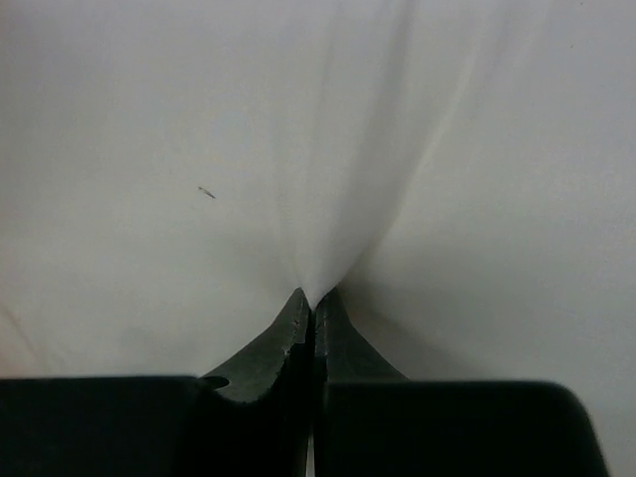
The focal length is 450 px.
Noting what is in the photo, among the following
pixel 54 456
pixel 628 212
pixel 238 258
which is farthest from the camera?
pixel 238 258

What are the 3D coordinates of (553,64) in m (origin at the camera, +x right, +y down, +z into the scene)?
(0.068, -0.051, 0.128)

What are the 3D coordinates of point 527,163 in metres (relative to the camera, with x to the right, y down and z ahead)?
(0.062, -0.022, 0.132)

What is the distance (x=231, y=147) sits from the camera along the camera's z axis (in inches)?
6.68

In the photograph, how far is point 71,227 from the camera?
196mm

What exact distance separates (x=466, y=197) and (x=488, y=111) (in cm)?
2.6

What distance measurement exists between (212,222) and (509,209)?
0.348ft

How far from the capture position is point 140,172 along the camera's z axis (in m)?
0.182

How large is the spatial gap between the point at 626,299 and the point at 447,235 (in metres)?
0.055

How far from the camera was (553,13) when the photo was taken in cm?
12.6

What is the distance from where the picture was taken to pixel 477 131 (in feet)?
0.440

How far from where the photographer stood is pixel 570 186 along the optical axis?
0.130 metres

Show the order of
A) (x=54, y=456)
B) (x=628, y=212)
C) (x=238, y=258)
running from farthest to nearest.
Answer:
(x=238, y=258) → (x=628, y=212) → (x=54, y=456)

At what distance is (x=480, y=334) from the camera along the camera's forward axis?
0.149 meters

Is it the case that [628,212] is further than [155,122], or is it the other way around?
[155,122]

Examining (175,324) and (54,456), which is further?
(175,324)

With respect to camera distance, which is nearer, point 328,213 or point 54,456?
point 54,456

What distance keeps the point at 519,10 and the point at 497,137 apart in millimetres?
37

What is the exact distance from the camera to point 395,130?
14.6 centimetres

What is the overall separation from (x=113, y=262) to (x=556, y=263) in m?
0.167

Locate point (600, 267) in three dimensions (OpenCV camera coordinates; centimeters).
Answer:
(8.4, 0.9, 13.1)

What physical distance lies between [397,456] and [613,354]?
13.2cm

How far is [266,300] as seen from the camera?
0.177m
